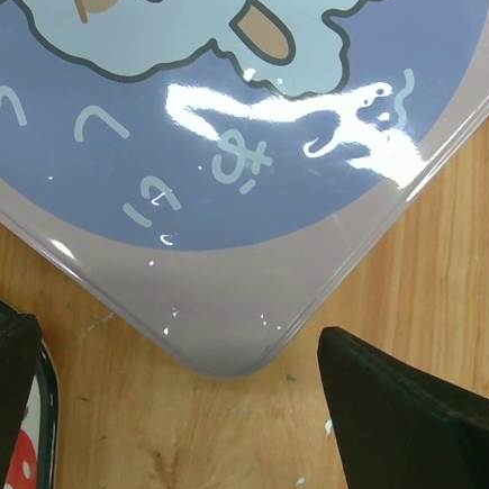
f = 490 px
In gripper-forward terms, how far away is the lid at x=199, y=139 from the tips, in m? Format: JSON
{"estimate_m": 0.036}
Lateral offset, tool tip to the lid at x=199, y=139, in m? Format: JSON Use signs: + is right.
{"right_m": 0.006}
